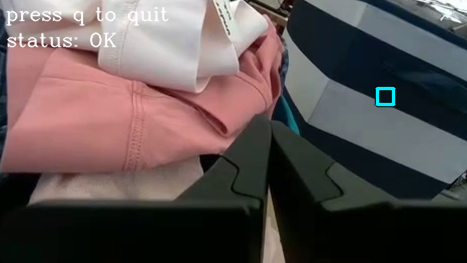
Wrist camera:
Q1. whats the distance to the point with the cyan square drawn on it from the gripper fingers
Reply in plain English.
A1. From the fingertips, the distance to the point with the cyan square drawn on it comes to 12.7 inches.

